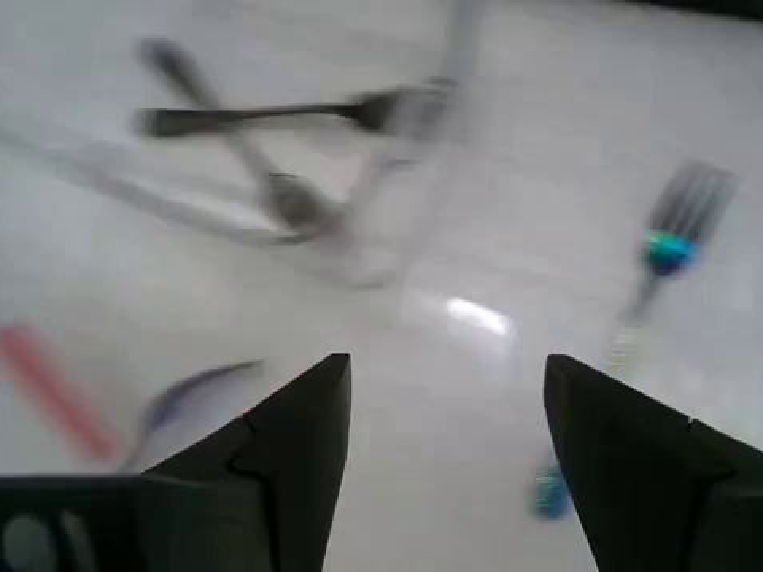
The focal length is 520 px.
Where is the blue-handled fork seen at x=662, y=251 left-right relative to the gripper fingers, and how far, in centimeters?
Should be 11.7 centimeters to the right.
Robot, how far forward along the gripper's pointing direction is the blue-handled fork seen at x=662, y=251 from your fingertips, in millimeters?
It's 146 millimeters.
